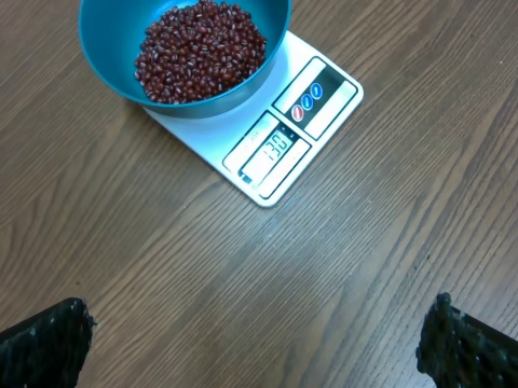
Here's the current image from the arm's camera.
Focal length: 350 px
- Q: how far are the fingertips from the blue bowl at 104,49? In centimeters, please.
- Distance is 27.8 cm.
- I need to center on the white scale at 287,141. Shift left or right?
- Confirmed: right.
- How deep is the white scale at 287,141 relative to the fingertips, in the gripper's pointing direction? In centimeters, please.
- Still 24.6 cm.
